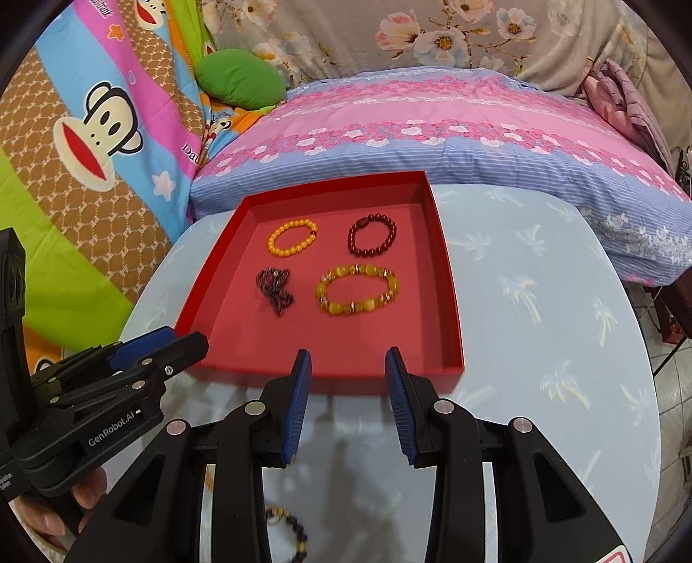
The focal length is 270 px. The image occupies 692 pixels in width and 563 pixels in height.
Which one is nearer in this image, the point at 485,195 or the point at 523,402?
the point at 523,402

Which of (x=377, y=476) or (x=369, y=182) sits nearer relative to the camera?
(x=377, y=476)

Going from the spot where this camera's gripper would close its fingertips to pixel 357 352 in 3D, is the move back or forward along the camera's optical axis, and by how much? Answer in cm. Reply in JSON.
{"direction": "forward", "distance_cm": 9.0}

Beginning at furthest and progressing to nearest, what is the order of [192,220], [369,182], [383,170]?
[192,220] → [383,170] → [369,182]

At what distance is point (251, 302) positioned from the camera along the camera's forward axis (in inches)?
10.99

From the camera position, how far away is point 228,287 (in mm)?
299

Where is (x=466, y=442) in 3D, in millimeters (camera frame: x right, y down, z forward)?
(33, 42, 60)

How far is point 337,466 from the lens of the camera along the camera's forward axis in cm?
16.6

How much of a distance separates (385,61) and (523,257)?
1.033m

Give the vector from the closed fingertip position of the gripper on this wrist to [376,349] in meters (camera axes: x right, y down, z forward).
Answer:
(0.023, 0.011, 0.088)

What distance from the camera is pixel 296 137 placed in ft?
1.577

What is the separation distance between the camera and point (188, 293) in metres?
0.316

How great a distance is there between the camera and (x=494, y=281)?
0.229 metres

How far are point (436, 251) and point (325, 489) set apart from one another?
8.88 inches

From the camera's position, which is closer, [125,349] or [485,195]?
[125,349]

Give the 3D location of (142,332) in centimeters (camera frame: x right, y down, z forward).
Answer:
(-28.5, 5.8, 29.1)

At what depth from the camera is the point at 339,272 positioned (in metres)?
0.272

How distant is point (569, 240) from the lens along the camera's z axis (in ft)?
0.778

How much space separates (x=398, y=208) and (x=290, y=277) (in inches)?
6.22

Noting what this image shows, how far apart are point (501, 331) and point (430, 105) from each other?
1.848 feet

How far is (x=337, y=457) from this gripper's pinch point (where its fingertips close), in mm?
95

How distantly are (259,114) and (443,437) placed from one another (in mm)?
913

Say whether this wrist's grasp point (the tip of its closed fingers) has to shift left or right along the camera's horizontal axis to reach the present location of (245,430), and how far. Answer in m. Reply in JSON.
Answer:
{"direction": "left", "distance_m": 0.031}

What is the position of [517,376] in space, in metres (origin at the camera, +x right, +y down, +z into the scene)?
(0.135, 0.067, 0.173)

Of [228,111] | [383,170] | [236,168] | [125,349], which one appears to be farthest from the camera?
[228,111]

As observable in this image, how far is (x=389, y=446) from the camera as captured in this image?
16.8cm

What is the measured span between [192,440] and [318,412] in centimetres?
14.2
